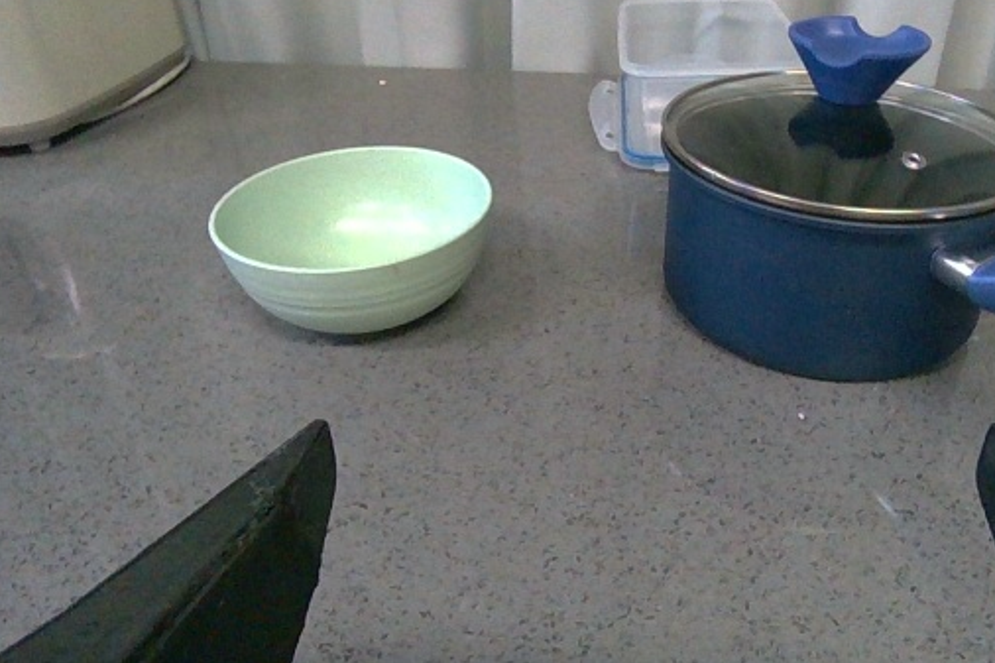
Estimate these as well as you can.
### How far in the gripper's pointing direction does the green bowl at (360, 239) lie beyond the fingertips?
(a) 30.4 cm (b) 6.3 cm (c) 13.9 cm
(a) 30.4 cm

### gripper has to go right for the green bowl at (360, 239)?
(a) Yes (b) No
(b) No

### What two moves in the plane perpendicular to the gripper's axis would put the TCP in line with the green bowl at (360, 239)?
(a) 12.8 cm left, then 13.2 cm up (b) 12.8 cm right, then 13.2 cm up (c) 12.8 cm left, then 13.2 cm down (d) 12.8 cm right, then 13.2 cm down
(c) 12.8 cm left, then 13.2 cm down

